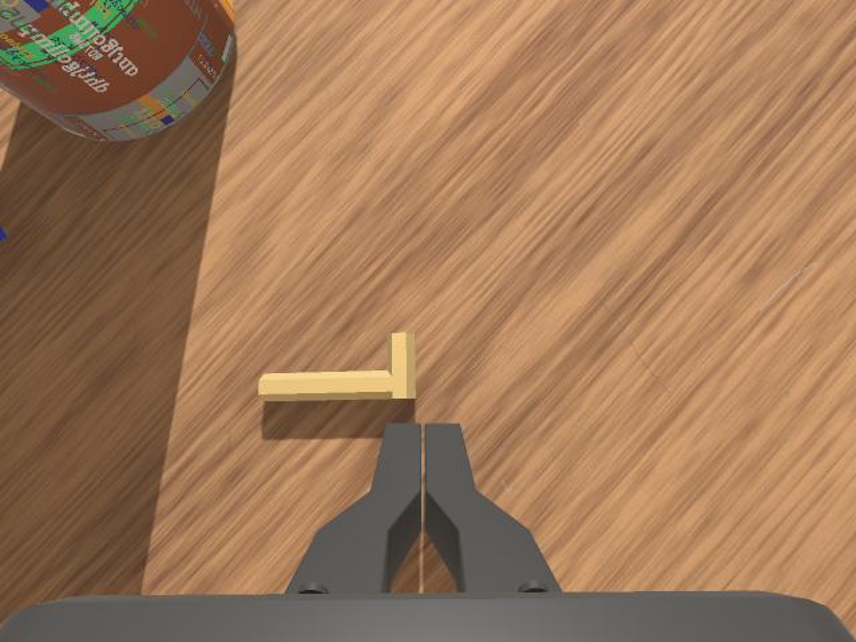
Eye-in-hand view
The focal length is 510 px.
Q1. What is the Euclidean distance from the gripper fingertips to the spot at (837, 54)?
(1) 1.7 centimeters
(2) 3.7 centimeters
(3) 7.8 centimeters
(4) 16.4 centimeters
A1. 4

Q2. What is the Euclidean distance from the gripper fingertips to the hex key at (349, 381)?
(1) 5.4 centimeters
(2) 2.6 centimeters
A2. 2

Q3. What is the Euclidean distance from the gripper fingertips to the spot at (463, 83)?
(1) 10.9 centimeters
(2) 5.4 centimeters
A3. 1

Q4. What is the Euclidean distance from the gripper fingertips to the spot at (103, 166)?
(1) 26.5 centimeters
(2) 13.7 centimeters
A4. 2

